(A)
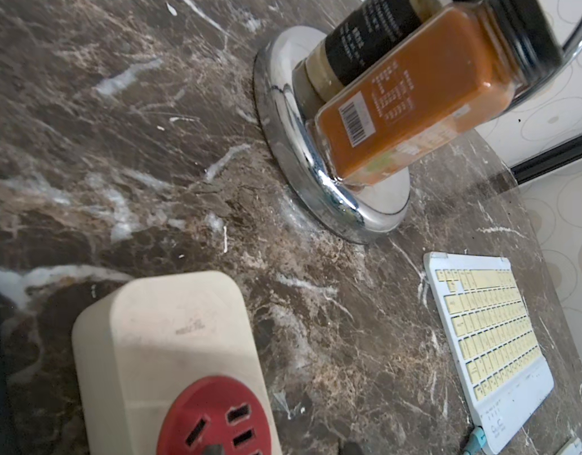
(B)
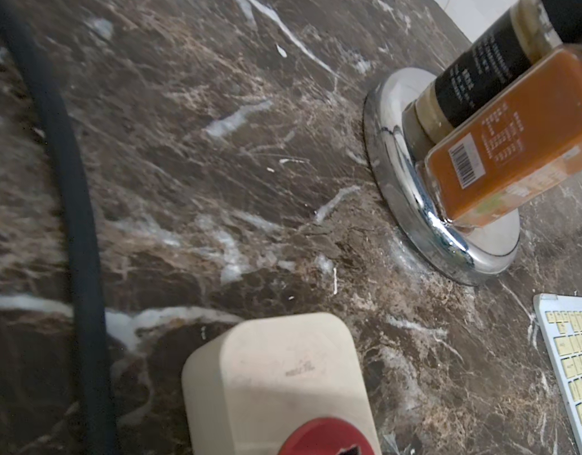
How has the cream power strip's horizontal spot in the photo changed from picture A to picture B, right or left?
Right.

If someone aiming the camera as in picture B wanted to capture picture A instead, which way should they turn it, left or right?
Right.

